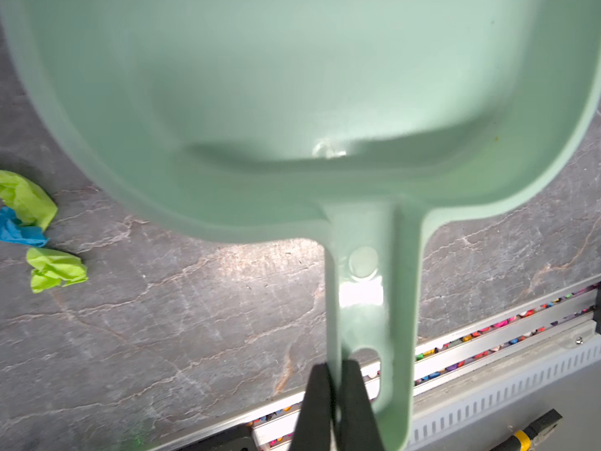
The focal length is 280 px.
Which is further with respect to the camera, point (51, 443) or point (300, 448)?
point (51, 443)

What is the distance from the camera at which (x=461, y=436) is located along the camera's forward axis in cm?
31.8

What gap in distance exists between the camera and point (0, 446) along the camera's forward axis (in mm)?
216

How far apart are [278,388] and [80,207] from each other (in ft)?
0.63

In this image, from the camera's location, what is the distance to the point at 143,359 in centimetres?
21.6

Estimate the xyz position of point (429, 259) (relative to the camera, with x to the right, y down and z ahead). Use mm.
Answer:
(115, 28, 238)

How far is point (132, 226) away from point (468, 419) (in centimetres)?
39.0

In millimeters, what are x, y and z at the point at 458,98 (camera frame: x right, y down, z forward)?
(54, -40, 89)

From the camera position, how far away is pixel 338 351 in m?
0.08

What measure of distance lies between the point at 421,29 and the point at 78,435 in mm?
315

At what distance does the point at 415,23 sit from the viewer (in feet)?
0.26

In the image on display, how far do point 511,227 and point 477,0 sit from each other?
232mm

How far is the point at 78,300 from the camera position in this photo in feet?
0.64

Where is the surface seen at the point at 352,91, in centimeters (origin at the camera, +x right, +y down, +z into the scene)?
(1.7, -3.9, 8.6)

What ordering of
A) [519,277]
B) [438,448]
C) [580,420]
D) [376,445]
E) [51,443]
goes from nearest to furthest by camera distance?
[376,445], [51,443], [519,277], [438,448], [580,420]

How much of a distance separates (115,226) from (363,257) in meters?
0.17

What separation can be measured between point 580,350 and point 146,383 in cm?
47.9

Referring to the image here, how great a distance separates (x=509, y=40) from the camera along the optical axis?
8.2cm

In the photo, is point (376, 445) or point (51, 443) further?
point (51, 443)

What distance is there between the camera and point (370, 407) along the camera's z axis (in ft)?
0.23

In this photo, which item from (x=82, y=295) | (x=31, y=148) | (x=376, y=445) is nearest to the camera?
(x=376, y=445)

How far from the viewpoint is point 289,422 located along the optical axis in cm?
26.3

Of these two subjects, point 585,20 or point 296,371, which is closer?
point 585,20
